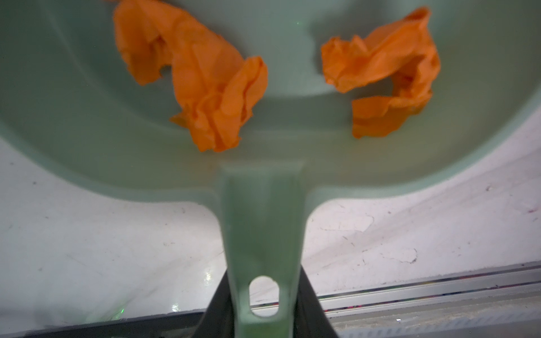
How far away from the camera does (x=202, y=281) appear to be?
14.4 centimetres

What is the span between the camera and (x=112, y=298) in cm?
15.4

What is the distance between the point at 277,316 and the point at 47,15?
0.368 feet

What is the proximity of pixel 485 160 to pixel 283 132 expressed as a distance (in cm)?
10.4

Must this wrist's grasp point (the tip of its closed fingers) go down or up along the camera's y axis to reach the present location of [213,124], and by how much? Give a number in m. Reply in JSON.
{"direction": "up", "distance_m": 0.063}

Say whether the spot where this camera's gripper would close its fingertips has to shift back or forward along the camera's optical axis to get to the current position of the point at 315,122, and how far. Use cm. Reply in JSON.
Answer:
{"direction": "back", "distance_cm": 1.8}

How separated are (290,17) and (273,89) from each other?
0.83 inches

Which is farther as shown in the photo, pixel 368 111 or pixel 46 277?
pixel 46 277

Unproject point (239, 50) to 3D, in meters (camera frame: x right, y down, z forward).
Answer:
(-0.009, -0.037, 0.064)

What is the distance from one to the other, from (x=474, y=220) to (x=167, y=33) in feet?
0.604

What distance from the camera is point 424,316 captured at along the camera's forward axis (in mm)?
200

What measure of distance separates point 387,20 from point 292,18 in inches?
1.20

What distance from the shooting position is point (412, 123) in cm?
6.4

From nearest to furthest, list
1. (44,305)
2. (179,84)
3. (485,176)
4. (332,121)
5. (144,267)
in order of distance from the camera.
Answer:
(179,84)
(332,121)
(485,176)
(144,267)
(44,305)

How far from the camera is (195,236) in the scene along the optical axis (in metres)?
0.116

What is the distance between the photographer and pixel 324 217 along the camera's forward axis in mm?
112

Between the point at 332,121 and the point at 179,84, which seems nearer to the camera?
the point at 179,84

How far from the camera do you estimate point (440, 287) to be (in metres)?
0.175

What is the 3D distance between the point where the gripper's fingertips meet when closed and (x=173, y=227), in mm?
59

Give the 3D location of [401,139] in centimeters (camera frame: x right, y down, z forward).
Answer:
(4.5, -0.8, 6.4)

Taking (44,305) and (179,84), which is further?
(44,305)

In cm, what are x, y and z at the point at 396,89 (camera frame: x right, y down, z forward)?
(4.3, -2.3, 6.2)

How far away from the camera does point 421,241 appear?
128 mm

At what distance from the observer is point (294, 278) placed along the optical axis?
6.5 centimetres

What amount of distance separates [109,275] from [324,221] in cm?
15.4

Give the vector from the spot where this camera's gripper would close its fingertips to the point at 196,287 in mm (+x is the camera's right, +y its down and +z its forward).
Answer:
(-54, 38, 55)

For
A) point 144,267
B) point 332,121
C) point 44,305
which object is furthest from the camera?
point 44,305
